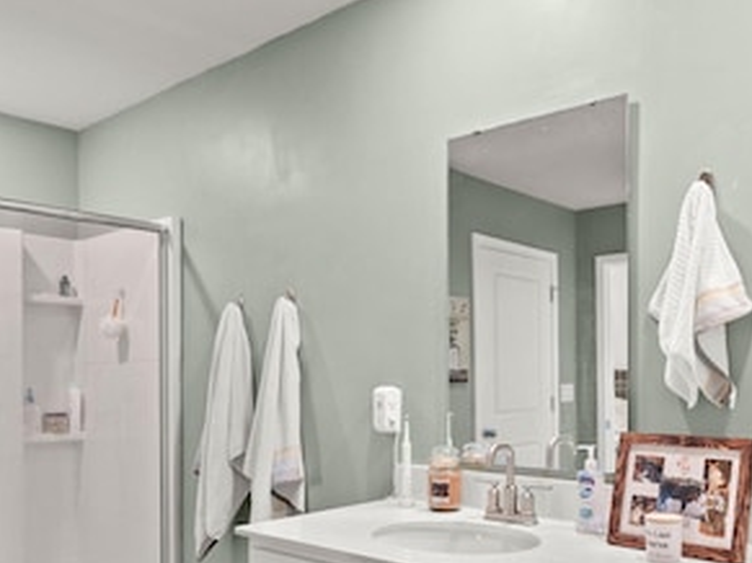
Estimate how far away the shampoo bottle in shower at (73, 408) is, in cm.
289.5
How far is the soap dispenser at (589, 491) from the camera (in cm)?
178.5
